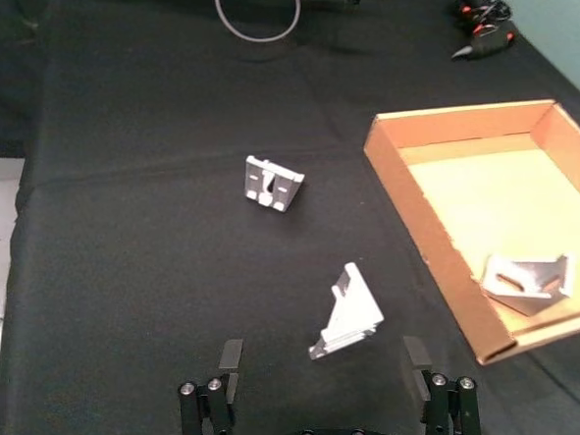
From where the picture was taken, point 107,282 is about 243mm away.
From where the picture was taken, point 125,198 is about 281mm away.
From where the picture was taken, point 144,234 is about 267mm away.
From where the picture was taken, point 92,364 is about 215mm away.
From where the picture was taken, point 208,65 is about 386mm away.
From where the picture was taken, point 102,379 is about 211mm away.
